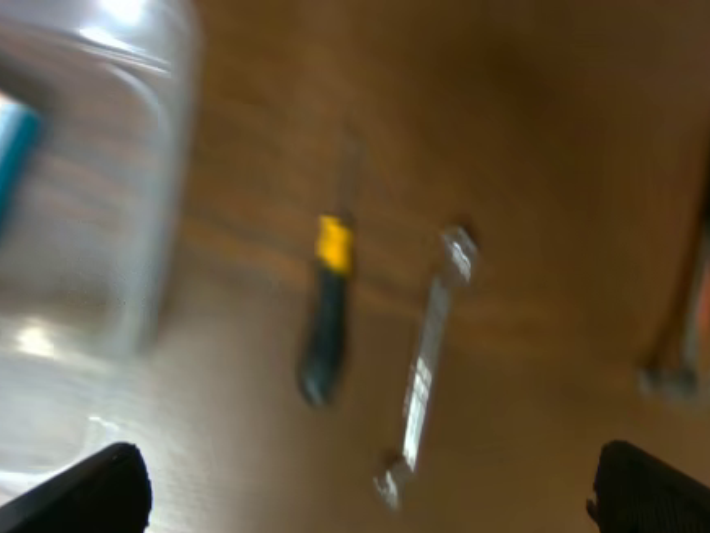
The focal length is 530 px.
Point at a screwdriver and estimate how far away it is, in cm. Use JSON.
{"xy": [324, 351], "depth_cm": 28.7}
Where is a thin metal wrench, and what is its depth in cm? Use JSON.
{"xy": [458, 245], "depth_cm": 30.8}
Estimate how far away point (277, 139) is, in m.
0.28
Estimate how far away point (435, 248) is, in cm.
30.6
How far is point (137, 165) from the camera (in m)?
0.27
